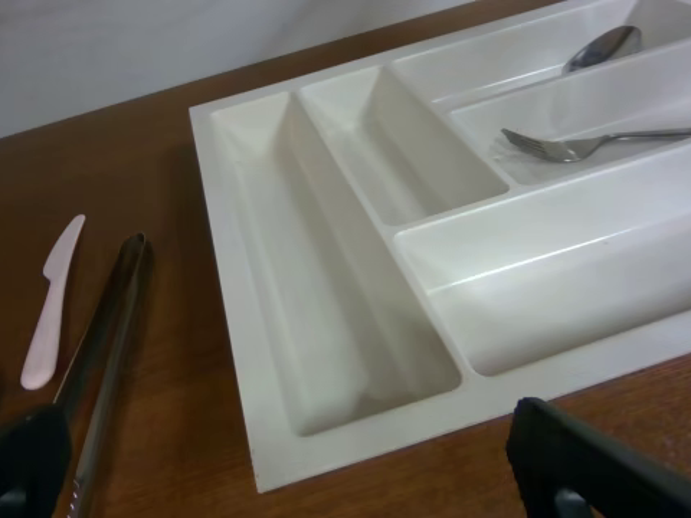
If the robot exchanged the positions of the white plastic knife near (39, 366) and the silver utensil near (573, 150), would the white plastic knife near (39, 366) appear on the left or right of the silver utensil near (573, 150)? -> right
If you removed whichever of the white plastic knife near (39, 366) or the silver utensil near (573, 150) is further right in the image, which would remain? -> the white plastic knife
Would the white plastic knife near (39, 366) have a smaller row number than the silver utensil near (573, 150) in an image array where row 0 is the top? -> no
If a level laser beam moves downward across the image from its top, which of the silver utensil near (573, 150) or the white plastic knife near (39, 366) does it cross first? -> the silver utensil
